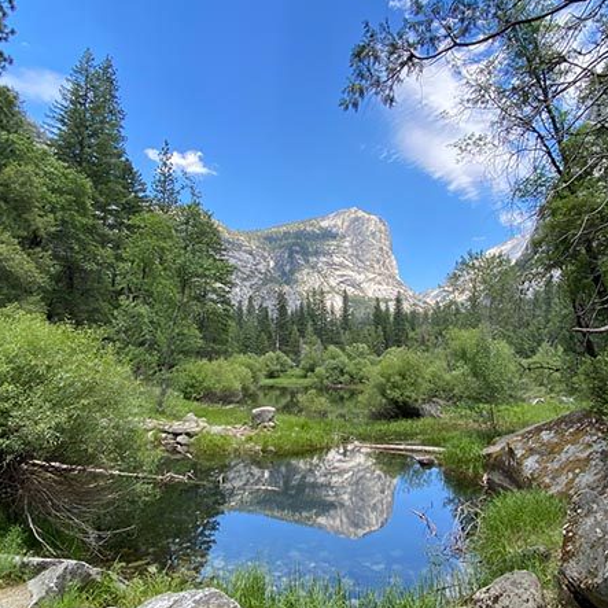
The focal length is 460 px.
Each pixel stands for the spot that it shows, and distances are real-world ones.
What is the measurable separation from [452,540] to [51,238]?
21749 mm

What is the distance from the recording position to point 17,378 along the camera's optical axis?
6966mm

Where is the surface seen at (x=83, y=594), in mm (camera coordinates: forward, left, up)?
(4884, 2193, -2930)

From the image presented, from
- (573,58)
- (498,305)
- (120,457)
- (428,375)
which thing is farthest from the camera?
(428,375)

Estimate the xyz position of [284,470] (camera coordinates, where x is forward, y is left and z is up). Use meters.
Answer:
(15.05, 0.55, -5.37)

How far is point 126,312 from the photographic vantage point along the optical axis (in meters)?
20.7

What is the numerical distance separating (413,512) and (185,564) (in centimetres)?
534

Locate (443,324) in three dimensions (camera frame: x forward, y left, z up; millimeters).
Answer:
(65487, -20520, -2997)

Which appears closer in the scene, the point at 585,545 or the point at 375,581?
the point at 585,545

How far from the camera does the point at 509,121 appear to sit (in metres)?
4.08

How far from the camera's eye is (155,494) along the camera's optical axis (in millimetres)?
8632

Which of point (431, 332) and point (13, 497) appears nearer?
point (13, 497)

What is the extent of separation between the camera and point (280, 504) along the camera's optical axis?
11.4m

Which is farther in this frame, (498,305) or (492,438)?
(492,438)

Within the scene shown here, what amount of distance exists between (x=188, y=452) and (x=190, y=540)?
791cm

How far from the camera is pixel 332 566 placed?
785 centimetres

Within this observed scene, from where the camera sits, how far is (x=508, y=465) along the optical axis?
10.5 metres

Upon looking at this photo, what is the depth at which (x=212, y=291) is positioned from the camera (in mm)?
23308

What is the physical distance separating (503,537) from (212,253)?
1755cm

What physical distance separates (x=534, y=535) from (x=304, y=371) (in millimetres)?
57549

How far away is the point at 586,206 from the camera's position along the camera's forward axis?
5.96m

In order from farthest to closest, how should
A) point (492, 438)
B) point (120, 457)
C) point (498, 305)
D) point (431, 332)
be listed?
point (431, 332), point (492, 438), point (120, 457), point (498, 305)

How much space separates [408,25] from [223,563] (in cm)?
787
